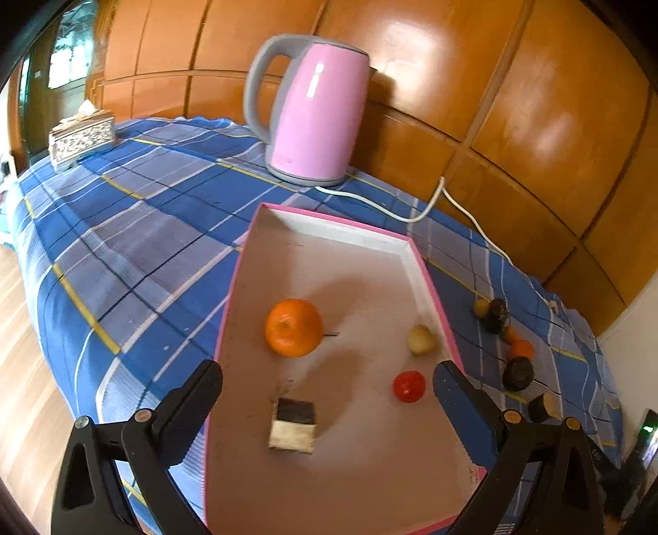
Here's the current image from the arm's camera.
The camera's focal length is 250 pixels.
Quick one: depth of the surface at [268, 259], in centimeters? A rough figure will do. 25 cm.
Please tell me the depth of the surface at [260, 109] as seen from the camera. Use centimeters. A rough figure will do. 50 cm.
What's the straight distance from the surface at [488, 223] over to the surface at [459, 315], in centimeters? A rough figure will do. 33 cm.
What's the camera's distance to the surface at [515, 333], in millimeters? 279 mm.
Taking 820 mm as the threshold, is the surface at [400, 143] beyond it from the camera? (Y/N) N.
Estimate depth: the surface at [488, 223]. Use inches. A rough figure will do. 19 in.
